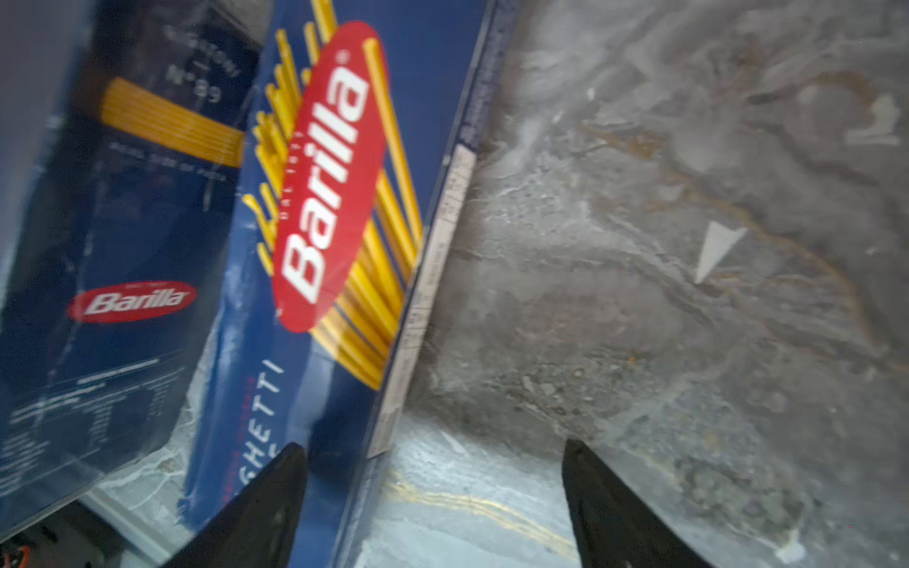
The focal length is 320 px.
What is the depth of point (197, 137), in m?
0.108
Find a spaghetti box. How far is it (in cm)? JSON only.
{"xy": [377, 79], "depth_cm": 8.5}
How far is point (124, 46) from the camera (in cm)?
8.4
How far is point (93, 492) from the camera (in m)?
0.187
